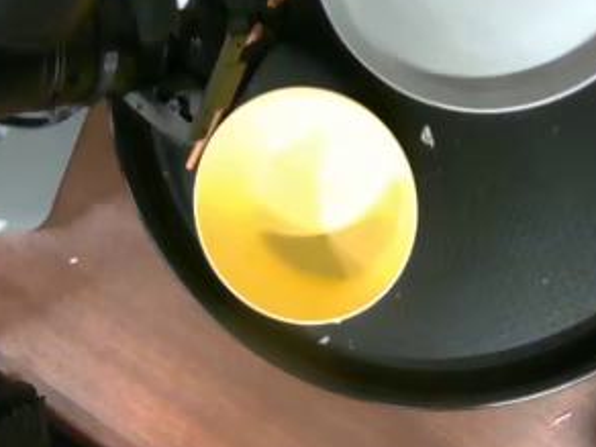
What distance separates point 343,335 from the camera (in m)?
0.391

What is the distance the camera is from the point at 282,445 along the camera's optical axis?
41.8 centimetres

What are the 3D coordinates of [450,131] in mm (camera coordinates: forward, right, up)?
(354, 84, 50)

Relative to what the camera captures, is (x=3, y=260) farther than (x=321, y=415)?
Yes

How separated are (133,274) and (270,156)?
131 millimetres

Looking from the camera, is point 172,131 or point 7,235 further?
point 7,235

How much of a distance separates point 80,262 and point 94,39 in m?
0.249

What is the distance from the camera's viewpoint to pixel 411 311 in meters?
0.376

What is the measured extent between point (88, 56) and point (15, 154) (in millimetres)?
194

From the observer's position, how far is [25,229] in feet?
1.484

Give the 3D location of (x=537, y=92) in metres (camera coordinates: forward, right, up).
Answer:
(0.321, 0.121, 0.066)

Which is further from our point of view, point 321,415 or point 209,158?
point 321,415

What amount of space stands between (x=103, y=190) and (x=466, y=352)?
248 mm

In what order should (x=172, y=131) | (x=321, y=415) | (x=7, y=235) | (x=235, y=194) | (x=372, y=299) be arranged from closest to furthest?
(x=172, y=131)
(x=372, y=299)
(x=235, y=194)
(x=321, y=415)
(x=7, y=235)

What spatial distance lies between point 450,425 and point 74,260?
261 mm

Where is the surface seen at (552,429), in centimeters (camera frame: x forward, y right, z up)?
(35.8, 13.9, -11.3)

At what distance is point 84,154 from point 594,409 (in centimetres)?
34.2

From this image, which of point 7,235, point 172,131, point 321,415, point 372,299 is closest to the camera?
point 172,131

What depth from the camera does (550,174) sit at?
1.109 ft

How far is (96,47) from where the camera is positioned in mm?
234

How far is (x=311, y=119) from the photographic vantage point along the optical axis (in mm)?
357

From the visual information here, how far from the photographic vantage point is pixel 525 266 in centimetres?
34.9

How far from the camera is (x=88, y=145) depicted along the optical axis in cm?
43.8
